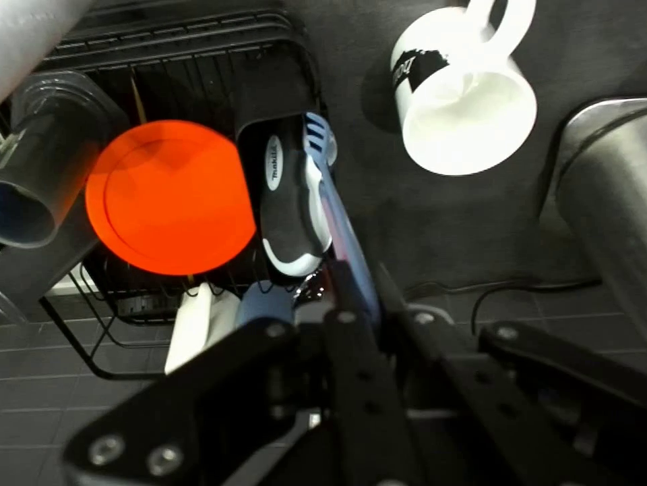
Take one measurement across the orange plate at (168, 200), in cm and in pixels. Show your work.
Physical span ≈ 14.9 cm
Edges: (149, 122), (184, 274)
Span in the image = √((184 − 149)² + (274 − 122)²) = 156 px
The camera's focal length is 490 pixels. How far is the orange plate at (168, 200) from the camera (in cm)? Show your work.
Distance = focal length × physical span ÷ span in the image = 490 × 14.9 ÷ 156 = 46.8 cm
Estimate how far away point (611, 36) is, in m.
0.392
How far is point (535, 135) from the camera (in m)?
0.460
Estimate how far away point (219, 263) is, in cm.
48.1
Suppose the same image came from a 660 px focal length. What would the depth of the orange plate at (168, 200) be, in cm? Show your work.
Distance = focal length × physical span ÷ span in the image = 660 × 14.9 ÷ 156 = 63.0 cm
